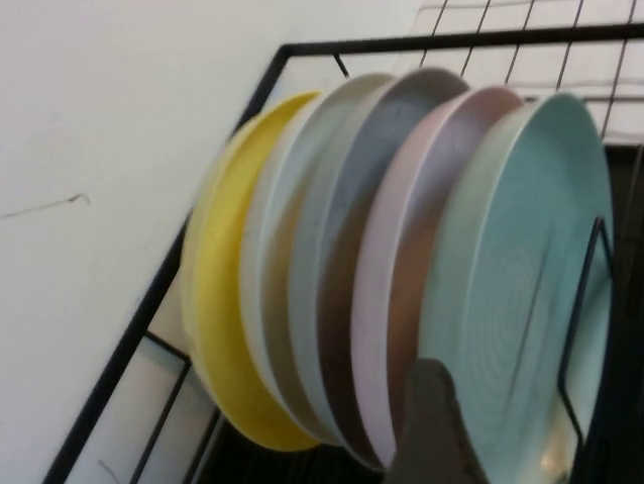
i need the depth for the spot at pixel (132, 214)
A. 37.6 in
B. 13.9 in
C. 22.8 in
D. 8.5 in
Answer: B
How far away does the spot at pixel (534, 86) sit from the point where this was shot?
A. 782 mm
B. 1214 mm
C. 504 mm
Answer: C
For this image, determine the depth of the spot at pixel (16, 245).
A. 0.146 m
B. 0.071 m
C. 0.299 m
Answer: C
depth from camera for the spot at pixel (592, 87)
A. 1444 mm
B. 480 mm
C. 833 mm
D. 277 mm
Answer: B
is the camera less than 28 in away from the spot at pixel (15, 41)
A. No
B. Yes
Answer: B
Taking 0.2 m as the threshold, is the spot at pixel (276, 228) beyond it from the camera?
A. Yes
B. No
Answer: A
